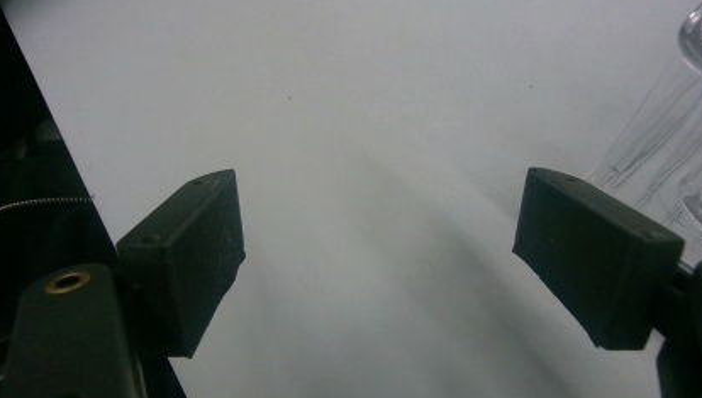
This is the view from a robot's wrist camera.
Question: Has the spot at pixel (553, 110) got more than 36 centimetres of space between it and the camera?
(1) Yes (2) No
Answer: 2

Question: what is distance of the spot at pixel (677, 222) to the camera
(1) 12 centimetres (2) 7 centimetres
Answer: 1

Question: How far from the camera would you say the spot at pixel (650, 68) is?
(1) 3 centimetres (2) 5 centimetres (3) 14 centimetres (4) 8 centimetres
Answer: 3

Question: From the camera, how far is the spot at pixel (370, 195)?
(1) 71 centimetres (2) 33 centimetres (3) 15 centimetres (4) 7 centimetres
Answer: 3

